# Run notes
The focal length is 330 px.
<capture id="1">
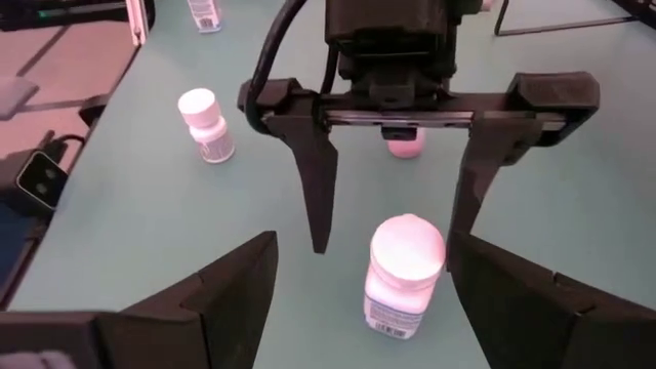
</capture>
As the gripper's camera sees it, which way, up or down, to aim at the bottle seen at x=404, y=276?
Down
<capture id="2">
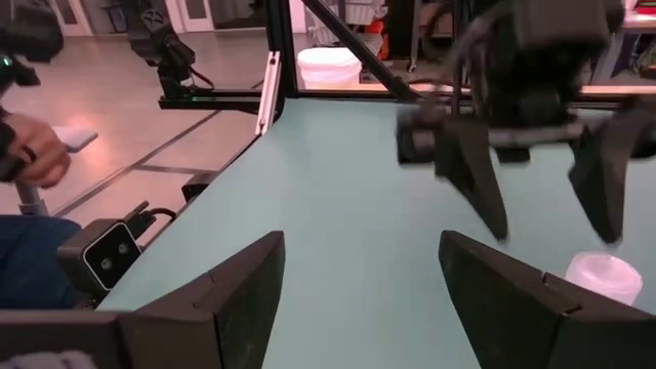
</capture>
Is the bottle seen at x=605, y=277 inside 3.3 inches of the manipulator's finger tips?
No
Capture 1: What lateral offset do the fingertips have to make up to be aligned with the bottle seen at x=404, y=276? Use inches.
Right by 1.0 inches
